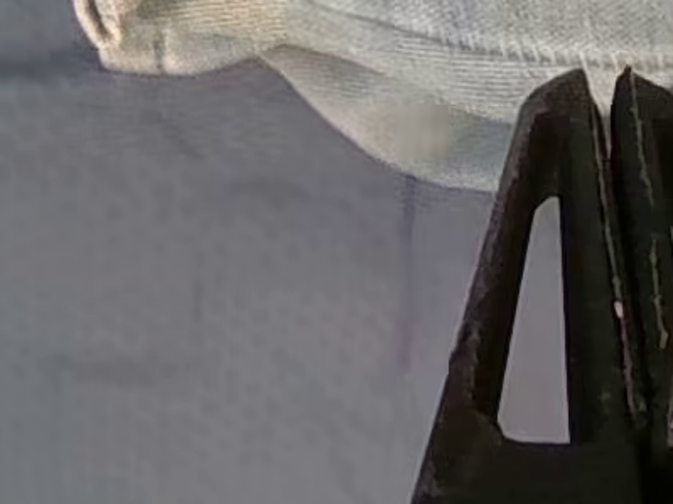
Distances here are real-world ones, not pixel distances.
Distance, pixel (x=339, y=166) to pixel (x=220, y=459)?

11.1 cm

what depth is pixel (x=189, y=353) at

About 34.3 cm from the camera.

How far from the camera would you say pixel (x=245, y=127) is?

Close to 30.6 cm.

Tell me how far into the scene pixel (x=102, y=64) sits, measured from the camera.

About 29.9 cm.

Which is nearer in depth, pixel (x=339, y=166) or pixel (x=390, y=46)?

That's pixel (x=390, y=46).

